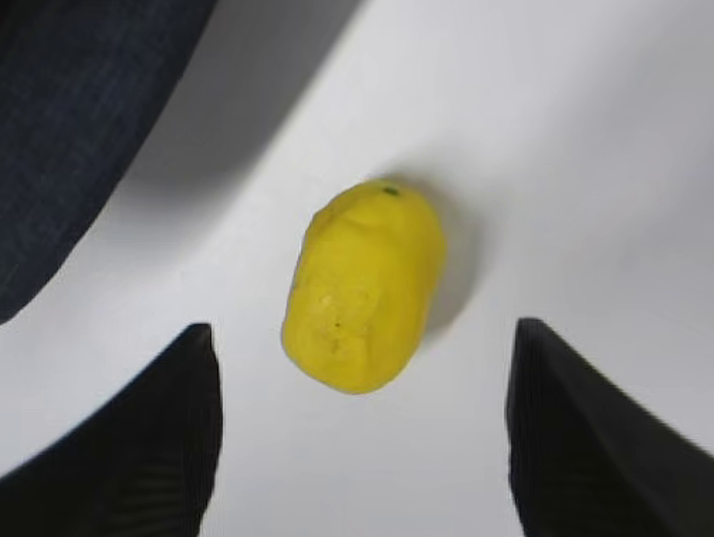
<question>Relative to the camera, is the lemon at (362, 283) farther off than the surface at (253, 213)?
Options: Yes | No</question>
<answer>No</answer>
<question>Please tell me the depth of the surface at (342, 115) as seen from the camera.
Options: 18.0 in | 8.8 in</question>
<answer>8.8 in</answer>
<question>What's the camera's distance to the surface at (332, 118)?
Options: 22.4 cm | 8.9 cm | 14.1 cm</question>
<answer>22.4 cm</answer>
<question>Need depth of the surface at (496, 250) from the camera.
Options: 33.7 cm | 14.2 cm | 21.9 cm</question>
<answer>21.9 cm</answer>
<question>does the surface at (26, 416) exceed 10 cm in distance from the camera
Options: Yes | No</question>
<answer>Yes</answer>
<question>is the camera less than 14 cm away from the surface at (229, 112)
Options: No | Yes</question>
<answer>No</answer>
